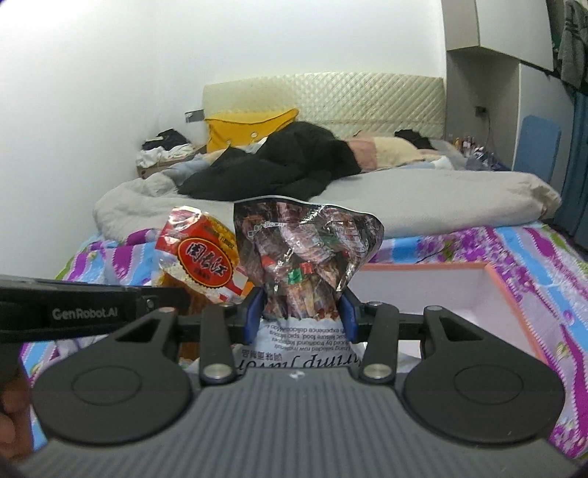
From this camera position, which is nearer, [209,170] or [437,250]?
[437,250]

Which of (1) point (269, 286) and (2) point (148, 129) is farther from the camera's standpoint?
(2) point (148, 129)

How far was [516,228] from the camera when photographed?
69.3cm

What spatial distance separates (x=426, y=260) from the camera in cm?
62.1

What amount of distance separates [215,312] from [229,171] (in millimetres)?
859

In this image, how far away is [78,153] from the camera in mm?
1122

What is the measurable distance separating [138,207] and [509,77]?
90.47 inches

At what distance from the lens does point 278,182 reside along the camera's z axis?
889mm

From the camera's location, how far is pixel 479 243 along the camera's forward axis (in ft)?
2.127

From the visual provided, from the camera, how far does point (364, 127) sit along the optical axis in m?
1.825

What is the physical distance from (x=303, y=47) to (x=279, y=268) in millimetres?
2037

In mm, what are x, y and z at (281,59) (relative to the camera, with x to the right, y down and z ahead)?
(-128, -1226, 1737)

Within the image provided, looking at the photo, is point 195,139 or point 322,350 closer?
point 322,350

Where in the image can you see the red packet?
(202, 253)

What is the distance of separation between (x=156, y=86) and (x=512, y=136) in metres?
2.789

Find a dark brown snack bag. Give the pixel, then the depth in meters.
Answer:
(304, 250), 0.140 meters

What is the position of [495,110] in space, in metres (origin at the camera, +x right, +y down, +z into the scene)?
(1.491, -0.880, 1.534)

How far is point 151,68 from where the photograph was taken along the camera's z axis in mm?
1728

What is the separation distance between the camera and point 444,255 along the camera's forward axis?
0.620 metres
